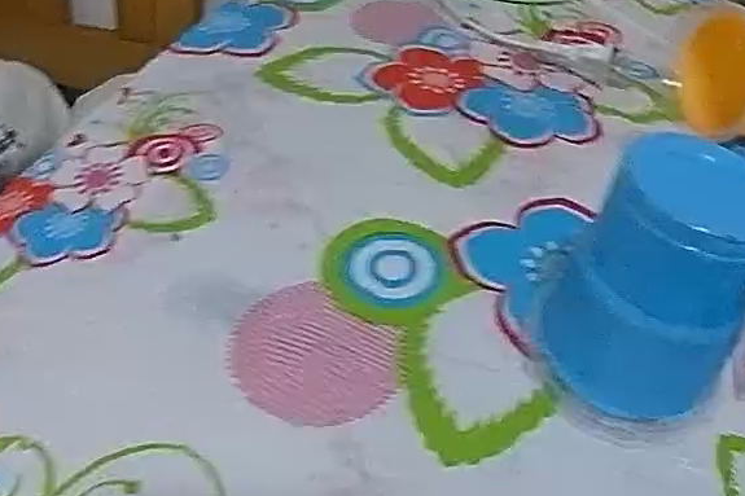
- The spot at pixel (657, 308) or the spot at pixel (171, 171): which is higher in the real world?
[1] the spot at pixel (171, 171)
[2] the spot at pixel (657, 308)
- 2
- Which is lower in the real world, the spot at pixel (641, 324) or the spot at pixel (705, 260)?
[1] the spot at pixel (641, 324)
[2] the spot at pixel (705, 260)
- 1
